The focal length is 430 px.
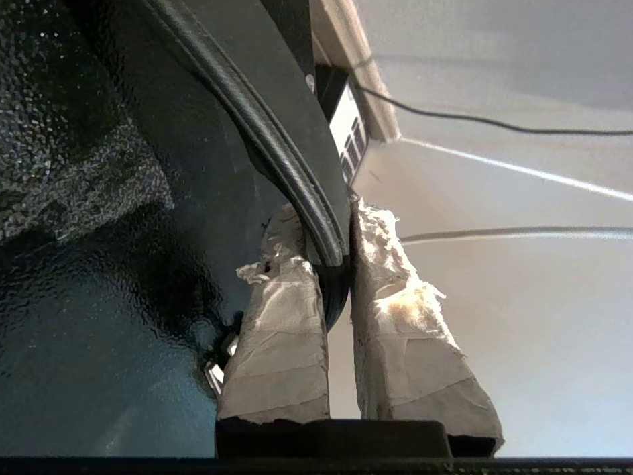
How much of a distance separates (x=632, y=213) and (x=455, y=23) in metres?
0.39

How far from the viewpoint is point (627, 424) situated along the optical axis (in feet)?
1.66

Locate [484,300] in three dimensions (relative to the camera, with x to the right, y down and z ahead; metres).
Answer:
(0.216, 0.082, 0.568)

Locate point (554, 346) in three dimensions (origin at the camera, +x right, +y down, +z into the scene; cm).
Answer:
(29.0, 13.3, 53.8)

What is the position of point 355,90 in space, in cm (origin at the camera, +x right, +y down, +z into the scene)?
(4.1, -15.6, 46.5)

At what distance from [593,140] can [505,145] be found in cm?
9.2

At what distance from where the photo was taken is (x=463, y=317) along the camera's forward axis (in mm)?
572

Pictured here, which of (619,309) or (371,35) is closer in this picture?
(371,35)

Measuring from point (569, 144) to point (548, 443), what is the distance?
13.78 inches

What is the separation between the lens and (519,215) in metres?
0.57

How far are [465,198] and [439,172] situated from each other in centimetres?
4.9

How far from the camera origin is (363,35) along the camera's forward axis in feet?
1.16

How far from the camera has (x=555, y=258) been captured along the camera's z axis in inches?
21.76

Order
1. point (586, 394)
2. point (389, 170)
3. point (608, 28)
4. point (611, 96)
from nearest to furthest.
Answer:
point (608, 28)
point (611, 96)
point (586, 394)
point (389, 170)

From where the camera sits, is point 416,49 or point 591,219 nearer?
point 416,49

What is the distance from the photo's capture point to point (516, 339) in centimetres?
55.0

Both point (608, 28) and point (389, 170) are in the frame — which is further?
point (389, 170)

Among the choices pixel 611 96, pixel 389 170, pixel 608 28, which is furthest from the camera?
pixel 389 170

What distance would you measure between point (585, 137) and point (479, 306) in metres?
0.25

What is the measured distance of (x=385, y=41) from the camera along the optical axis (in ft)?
1.16

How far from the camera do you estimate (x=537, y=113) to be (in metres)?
0.38

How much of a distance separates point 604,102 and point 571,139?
8.6cm

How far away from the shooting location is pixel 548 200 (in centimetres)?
56.3
